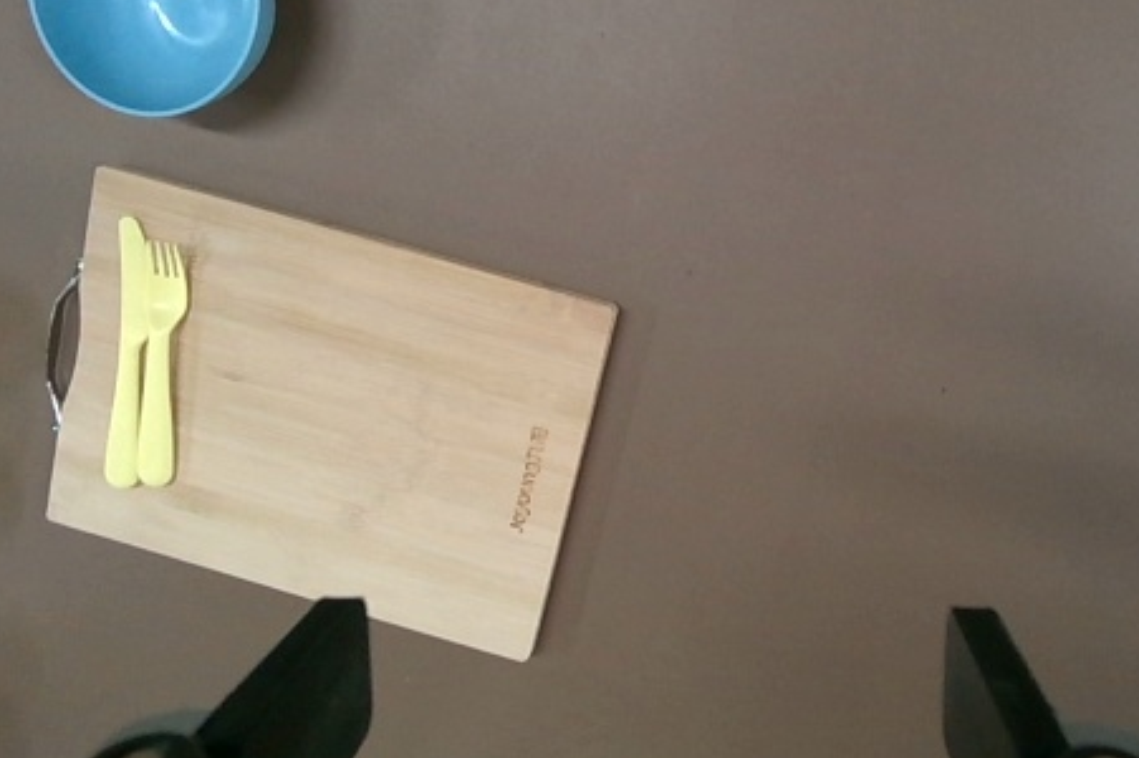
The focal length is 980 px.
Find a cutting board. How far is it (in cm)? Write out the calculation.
Pixel: (385, 405)
Edge pixels: (79, 350), (574, 484)
Span in pixels = √((574 − 79)² + (484 − 350)²) = 513 px
Physical span ≈ 32.2 cm
Distance from the camera = focal length × physical span ÷ span in pixels = 980 × 32.2 ÷ 513 = 61.5 cm
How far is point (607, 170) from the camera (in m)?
0.58
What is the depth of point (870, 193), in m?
0.57
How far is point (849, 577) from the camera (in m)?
0.61
